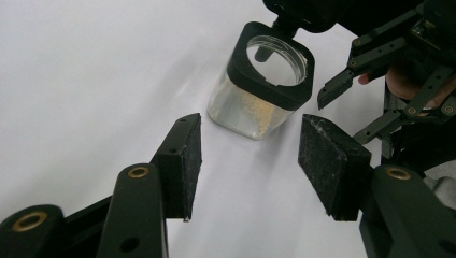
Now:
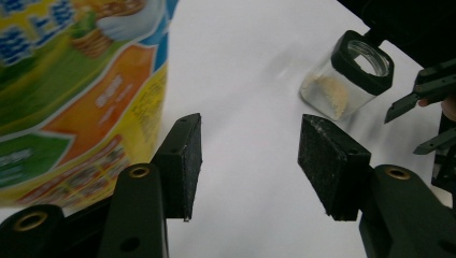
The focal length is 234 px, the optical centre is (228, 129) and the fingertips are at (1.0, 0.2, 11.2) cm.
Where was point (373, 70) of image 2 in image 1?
[292, 70]
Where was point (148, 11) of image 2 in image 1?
out of view
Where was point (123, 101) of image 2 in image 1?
out of view
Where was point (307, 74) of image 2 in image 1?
[214, 86]
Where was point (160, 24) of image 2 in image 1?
out of view
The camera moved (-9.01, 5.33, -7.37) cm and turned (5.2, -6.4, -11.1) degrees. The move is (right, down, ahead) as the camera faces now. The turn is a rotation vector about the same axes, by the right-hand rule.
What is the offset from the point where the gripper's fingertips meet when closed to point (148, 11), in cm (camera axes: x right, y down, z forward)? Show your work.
Same point in image 1: out of view, so can't triangulate
Estimated depth ≈ 10.4 cm
Right of the camera = (x − centre x) × depth / focal length = (148 − 228) × 10.4 / 234 = -3.6 cm
Down from the camera = (y − centre y) × depth / focal length = (11 − 129) × 10.4 / 234 = -5.2 cm
From the fingertips = (right, down, depth) − fingertips = (-3.6, -5.2, 10.4) − (1.0, 0.2, 11.2) = (-4.6, -5.4, -0.8) cm
Between the fingers? no
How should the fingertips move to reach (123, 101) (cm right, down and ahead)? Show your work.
Same point in image 1: out of view, so can't triangulate
Estimated depth ≈ 12.1 cm
Right of the camera = (x − centre x) × depth / focal length = (123 − 228) × 12.1 / 234 = -5.4 cm
Down from the camera = (y − centre y) × depth / focal length = (101 − 129) × 12.1 / 234 = -1.4 cm
From the fingertips = (right, down, depth) − fingertips = (-5.4, -1.4, 12.1) − (1.0, 0.2, 11.2) = (-6.4, -1.6, 0.9) cm
Between the fingers? no
